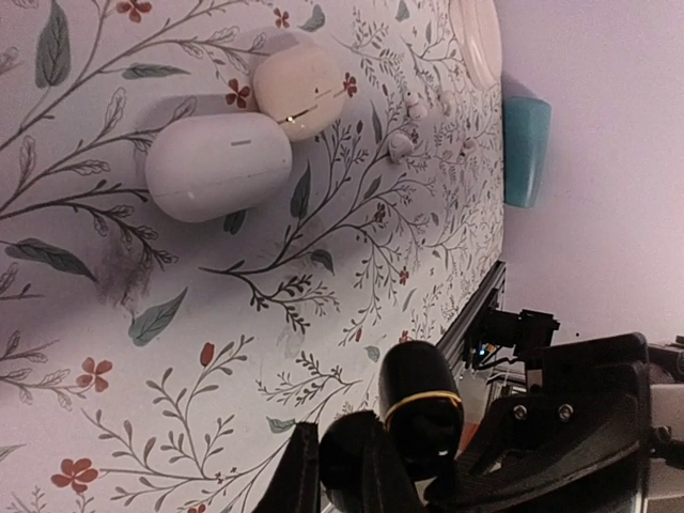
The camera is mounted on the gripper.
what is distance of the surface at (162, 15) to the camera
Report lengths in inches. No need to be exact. The camera is 4 inches from the surface at (162, 15).
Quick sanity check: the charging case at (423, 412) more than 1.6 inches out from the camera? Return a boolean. true
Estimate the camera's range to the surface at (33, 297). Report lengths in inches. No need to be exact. Its depth is about 4 inches.
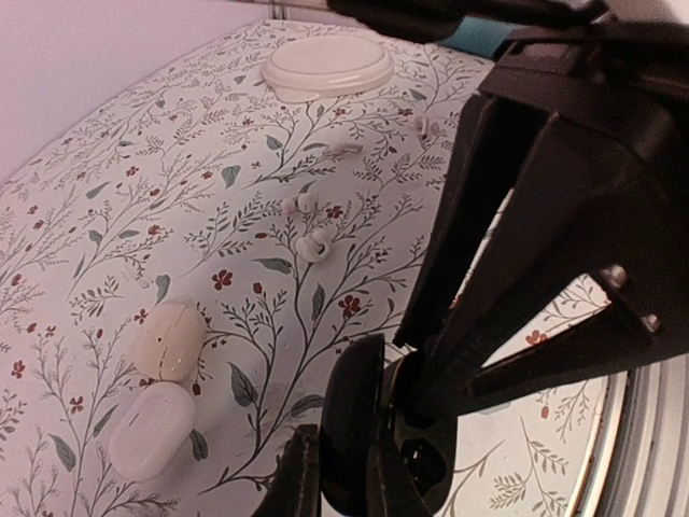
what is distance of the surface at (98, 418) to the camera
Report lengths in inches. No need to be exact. The camera is 8 inches from the surface at (98, 418).
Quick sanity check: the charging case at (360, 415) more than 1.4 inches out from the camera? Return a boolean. true
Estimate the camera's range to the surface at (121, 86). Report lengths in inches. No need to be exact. Its depth is about 19 inches.
